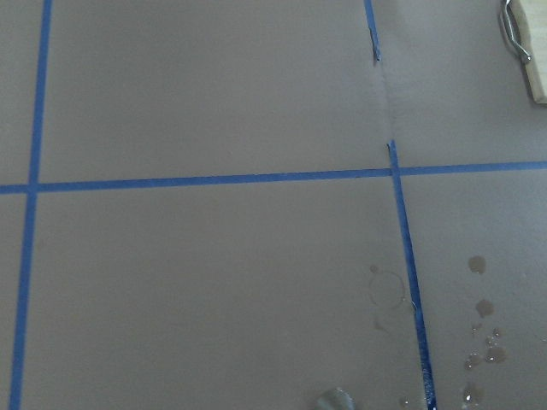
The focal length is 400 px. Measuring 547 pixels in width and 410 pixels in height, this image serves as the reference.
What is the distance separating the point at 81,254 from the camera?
1.329 feet

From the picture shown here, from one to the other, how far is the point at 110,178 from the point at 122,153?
0.032 metres

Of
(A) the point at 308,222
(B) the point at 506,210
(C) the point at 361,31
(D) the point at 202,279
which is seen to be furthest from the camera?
(C) the point at 361,31

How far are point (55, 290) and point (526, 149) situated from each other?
57.3 centimetres

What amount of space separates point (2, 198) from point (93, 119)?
0.123 metres

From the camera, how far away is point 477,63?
1.742 ft

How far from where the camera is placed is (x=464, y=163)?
49.1cm

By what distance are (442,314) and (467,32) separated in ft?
1.250

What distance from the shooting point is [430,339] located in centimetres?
43.0

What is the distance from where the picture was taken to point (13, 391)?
36.6 cm

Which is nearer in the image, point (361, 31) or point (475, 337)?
point (475, 337)

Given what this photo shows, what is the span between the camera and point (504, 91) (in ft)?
1.724

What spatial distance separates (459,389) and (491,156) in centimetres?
27.9

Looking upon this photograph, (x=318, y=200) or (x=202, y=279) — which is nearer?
(x=202, y=279)

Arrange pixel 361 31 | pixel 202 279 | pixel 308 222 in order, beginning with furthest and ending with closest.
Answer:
pixel 361 31
pixel 308 222
pixel 202 279

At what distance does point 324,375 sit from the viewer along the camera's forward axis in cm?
40.7

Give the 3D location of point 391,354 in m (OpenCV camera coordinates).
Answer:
(0.125, 0.156, 0.421)

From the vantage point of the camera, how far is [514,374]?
43.4cm

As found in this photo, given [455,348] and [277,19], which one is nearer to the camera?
[455,348]

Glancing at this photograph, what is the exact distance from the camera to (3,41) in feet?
1.473

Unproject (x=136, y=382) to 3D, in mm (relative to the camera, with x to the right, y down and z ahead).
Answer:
(-133, 169, 382)

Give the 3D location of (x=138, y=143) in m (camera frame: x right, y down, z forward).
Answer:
(-0.150, -0.070, 0.441)

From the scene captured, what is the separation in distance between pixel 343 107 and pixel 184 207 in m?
0.227
